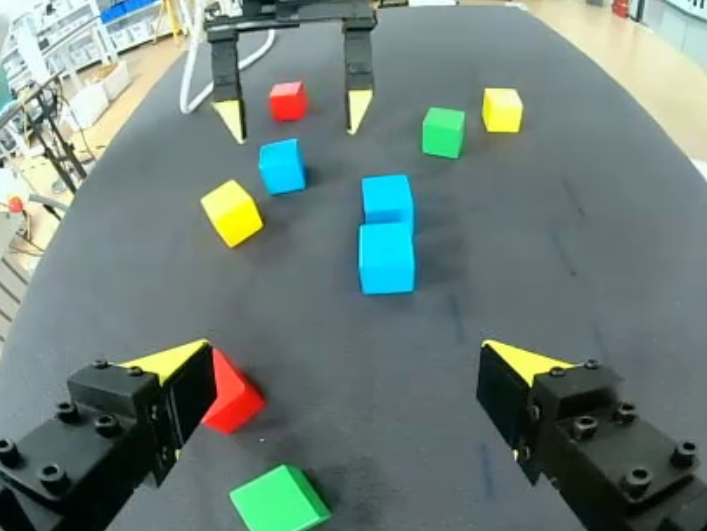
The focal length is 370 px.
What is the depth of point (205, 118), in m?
0.40
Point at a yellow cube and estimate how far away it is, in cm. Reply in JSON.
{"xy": [231, 209], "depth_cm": 23.9}
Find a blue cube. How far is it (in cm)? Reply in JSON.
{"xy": [281, 160], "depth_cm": 27.0}
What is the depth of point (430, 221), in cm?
25.1
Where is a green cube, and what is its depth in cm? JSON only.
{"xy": [442, 127], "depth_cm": 28.0}
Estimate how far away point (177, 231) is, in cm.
27.3
